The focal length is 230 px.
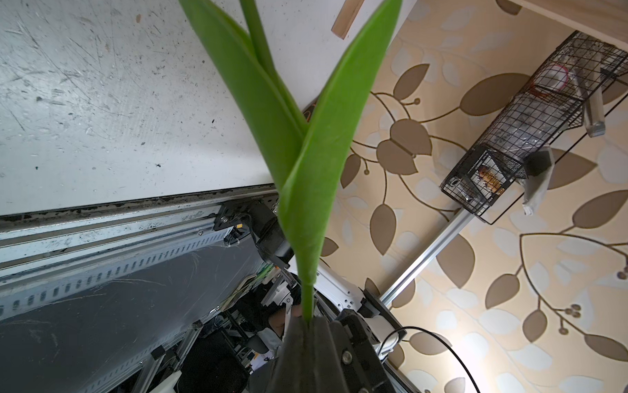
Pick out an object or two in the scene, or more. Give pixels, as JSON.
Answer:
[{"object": "held tulip", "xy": [311, 163]}]

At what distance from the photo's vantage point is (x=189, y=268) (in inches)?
19.50

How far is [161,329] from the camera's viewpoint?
1.868 ft

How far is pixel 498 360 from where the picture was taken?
2.076 feet

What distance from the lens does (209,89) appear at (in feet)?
0.922

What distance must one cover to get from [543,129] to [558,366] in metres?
0.561

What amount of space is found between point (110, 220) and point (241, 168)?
0.667 ft

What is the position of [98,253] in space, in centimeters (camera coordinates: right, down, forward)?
(-28.2, 7.0, 29.4)

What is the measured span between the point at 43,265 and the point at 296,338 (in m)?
0.342

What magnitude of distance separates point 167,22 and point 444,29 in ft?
2.252

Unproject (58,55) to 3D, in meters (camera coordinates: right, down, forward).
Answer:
(-0.191, -0.099, 0.168)

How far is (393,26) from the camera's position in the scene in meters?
0.082

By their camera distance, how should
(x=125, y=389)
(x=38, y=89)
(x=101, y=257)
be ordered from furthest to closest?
(x=125, y=389) > (x=101, y=257) > (x=38, y=89)

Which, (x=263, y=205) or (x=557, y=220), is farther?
(x=557, y=220)

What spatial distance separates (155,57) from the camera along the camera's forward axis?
8.52 inches

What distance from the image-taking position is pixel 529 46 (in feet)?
1.829

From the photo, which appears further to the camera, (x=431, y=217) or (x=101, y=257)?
(x=431, y=217)

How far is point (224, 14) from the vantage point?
0.080 meters
